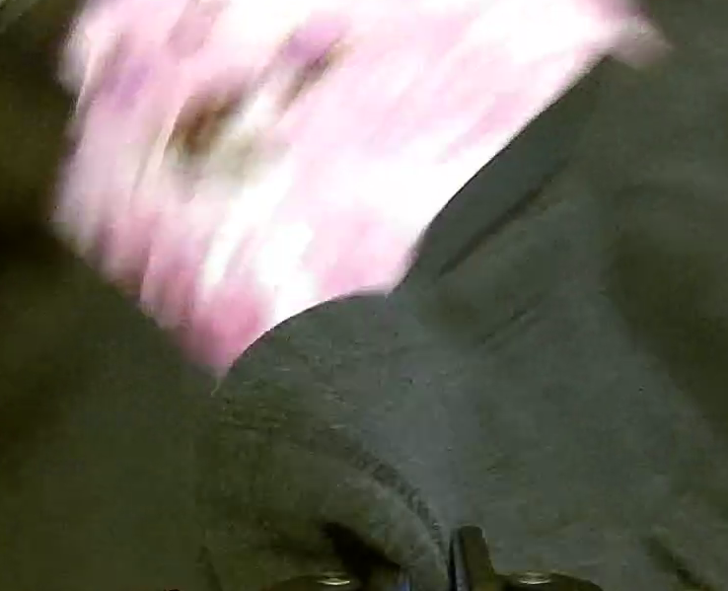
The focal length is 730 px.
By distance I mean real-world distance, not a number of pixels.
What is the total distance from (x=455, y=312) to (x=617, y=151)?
0.340 ft

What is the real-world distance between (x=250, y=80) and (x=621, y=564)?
0.846ft

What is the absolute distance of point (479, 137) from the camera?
0.993ft

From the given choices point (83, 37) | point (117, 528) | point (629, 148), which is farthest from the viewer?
point (83, 37)

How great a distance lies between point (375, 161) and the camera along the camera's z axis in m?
0.300

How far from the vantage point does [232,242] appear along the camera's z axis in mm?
287

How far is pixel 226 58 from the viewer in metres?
0.341

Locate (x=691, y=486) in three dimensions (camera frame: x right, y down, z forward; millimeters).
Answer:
(106, 61, 218)

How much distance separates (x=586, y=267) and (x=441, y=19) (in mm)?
157

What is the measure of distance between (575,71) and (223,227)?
0.173 metres

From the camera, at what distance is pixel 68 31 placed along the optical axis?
14.62 inches

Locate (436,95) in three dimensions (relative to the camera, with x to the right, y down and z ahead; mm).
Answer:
(31, -89, 317)

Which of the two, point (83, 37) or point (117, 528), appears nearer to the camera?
point (117, 528)

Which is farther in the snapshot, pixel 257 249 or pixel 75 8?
pixel 75 8

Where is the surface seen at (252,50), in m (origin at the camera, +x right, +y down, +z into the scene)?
(-0.055, -0.119, 0.342)

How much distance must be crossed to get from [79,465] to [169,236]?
3.84 inches

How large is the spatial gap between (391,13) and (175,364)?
20.3 centimetres

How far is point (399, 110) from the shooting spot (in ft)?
1.031

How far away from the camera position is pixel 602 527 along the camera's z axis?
0.213 meters

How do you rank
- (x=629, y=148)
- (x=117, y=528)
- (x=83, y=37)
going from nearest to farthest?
(x=117, y=528) < (x=629, y=148) < (x=83, y=37)

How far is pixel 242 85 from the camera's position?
0.330 m

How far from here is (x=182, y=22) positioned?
0.360 m

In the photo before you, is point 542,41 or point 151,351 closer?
point 151,351
